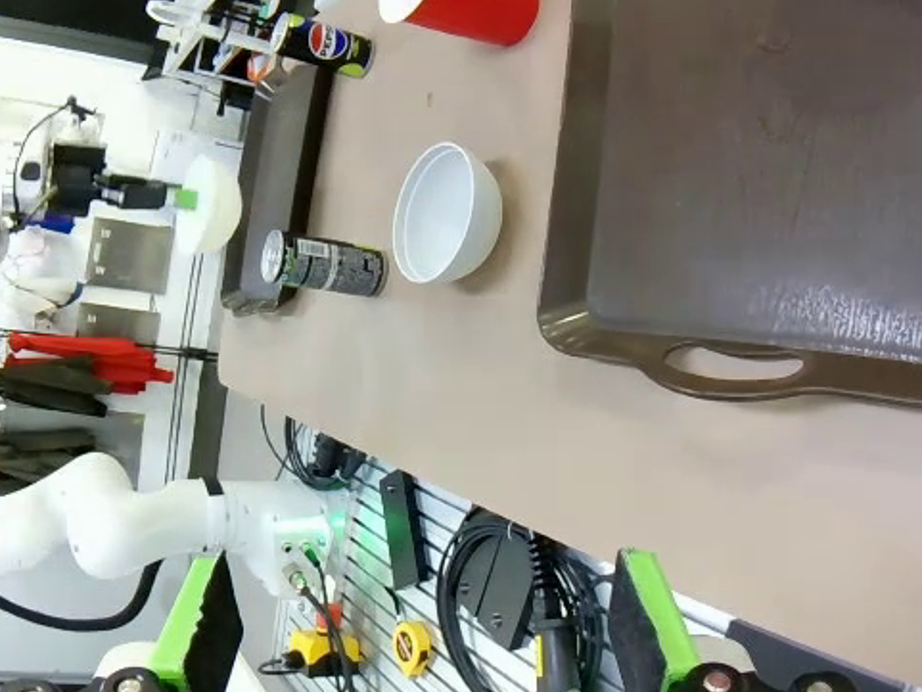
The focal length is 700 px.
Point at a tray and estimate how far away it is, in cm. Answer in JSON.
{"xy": [777, 186], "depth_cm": 32.3}
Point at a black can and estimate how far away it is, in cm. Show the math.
Position in the image: (330, 265)
Edges: (264, 255), (385, 276)
Size in the image = √((385 - 264)² + (276 - 255)²) = 123 px
Actual size ≈ 12.0 cm
Distance from the camera = focal length · actual size / size in the image = 700 · 12.0 / 123 = 68.3 cm
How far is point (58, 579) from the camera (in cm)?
351.7
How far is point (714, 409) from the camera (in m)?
0.354
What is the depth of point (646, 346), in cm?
38.9
